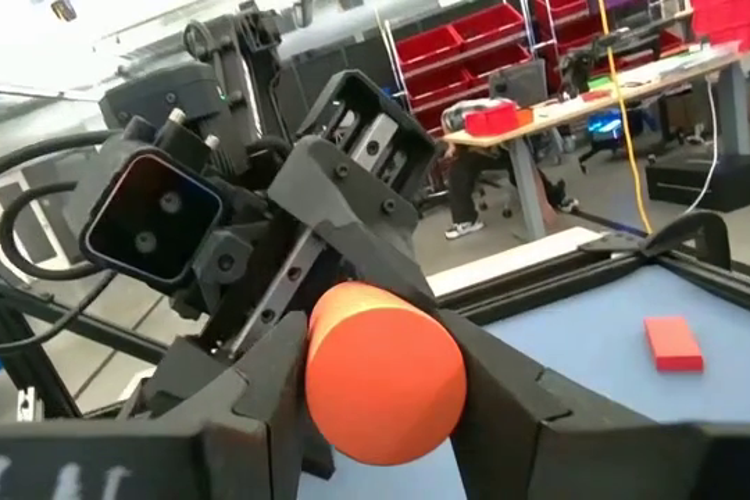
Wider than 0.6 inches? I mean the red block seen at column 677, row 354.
yes

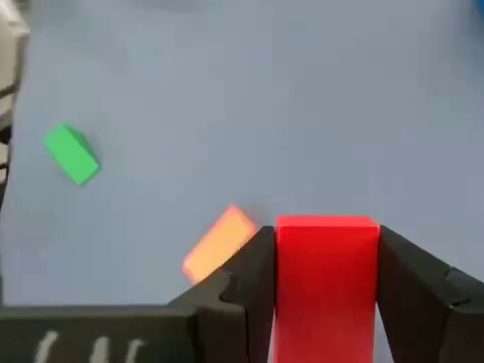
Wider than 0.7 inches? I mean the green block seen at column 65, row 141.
yes

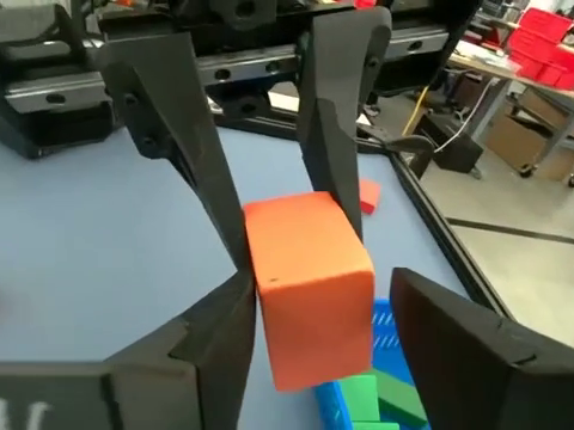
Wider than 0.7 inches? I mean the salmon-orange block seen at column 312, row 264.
yes

